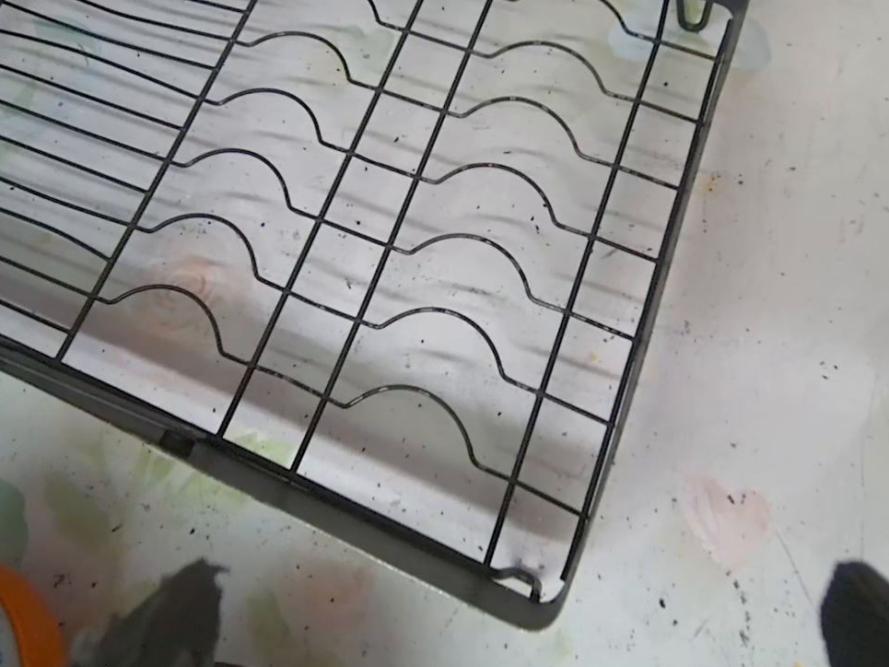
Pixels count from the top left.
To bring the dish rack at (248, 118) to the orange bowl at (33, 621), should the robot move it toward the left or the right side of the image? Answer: left
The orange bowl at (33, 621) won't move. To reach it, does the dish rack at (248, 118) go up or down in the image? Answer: down
